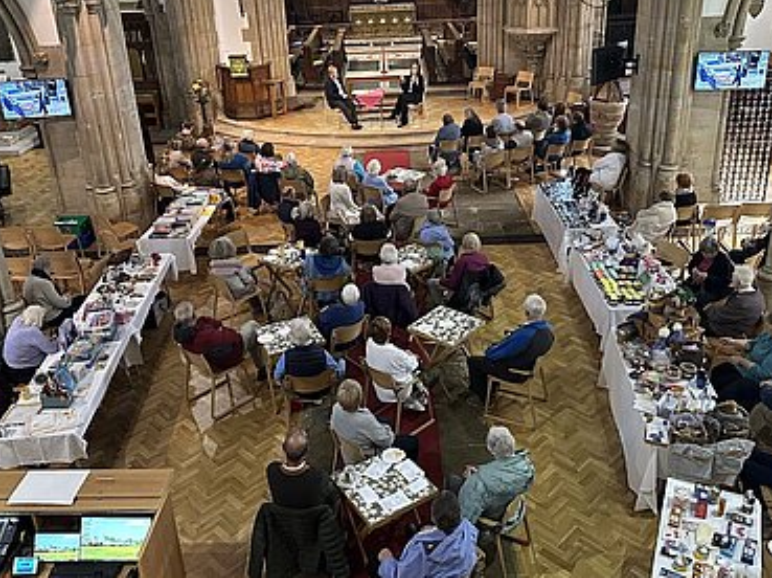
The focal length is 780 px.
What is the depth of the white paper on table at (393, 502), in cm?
525.4
